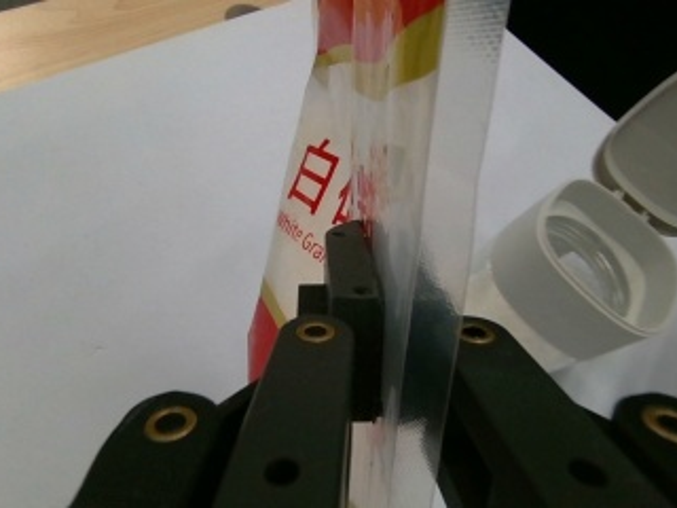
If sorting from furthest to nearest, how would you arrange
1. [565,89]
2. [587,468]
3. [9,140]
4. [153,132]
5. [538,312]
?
1. [565,89]
2. [153,132]
3. [9,140]
4. [538,312]
5. [587,468]

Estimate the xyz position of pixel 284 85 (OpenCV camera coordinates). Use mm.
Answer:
(-41, -127, 345)

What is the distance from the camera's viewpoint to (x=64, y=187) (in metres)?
0.244

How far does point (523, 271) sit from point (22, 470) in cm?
23.0

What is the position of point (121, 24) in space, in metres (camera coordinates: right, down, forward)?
(-0.167, -0.176, 0.344)

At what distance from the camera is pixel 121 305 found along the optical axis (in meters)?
0.225

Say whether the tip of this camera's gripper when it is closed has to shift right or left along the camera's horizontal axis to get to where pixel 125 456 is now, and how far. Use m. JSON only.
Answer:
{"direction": "left", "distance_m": 0.030}

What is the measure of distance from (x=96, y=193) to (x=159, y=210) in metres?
0.035

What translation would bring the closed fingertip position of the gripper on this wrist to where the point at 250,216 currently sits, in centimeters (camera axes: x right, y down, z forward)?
(-5.9, -2.5, 16.8)

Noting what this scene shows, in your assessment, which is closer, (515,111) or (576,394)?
(576,394)

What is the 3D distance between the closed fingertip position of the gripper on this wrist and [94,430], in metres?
0.160

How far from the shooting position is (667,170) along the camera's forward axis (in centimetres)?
23.4

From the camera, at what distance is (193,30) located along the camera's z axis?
13.34 inches

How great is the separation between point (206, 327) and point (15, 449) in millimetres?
94

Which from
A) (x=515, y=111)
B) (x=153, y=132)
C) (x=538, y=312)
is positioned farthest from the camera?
(x=515, y=111)

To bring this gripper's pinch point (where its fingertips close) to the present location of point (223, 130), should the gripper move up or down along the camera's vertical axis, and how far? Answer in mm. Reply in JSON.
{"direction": "up", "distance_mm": 85}

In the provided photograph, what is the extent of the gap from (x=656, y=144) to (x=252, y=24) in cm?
29.4

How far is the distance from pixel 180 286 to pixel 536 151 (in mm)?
333

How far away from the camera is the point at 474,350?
7.4cm

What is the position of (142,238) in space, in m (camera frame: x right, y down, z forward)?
(-0.107, -0.009, 0.247)

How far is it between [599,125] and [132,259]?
46.4 cm

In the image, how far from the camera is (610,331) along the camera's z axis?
20.3cm

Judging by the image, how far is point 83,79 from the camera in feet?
0.932

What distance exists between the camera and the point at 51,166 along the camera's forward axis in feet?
0.814

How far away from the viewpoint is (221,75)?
12.88 inches

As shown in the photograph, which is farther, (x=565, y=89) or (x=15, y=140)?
(x=565, y=89)

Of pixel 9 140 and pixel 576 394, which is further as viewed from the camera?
pixel 576 394
